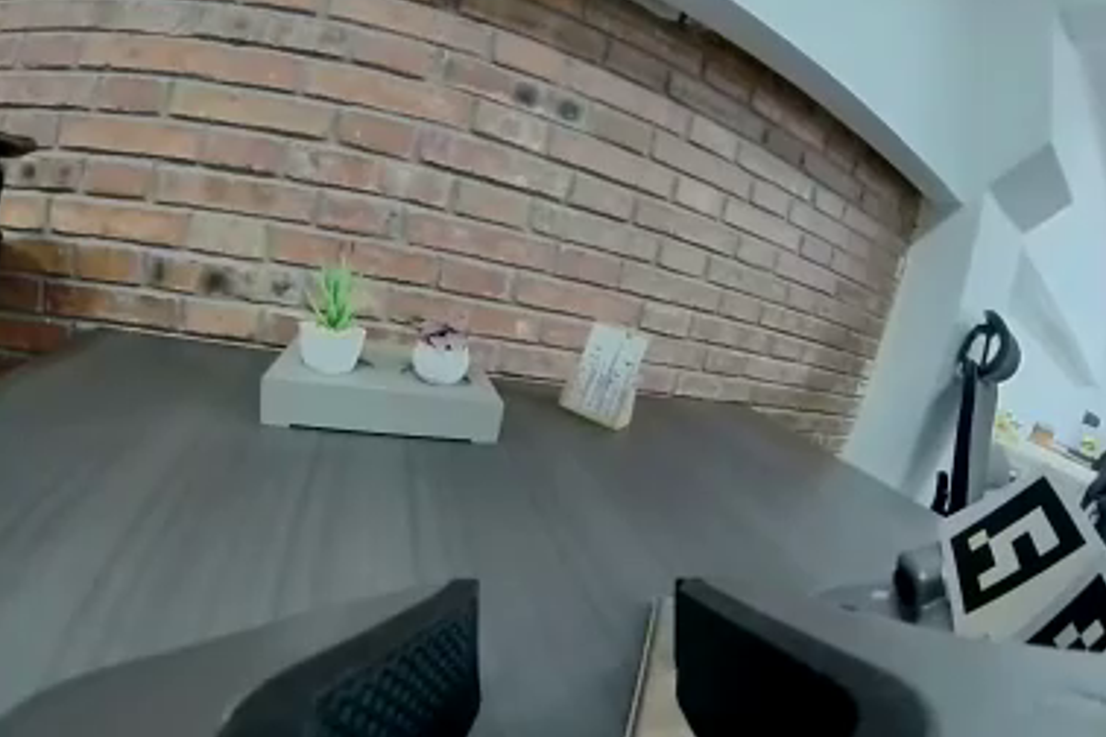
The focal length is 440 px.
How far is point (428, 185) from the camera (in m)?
0.585
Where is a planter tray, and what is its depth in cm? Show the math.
Pixel: (375, 399)
Edges: (261, 380), (498, 399)
Size in pixels = √((498 - 261)² + (399 - 380)²) = 238 px
True size ≈ 23.5 cm
Depth = focal length · true size / size in pixels = 440 · 23.5 / 238 = 43.4 cm
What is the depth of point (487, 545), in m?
0.310
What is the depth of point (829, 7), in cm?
58.1
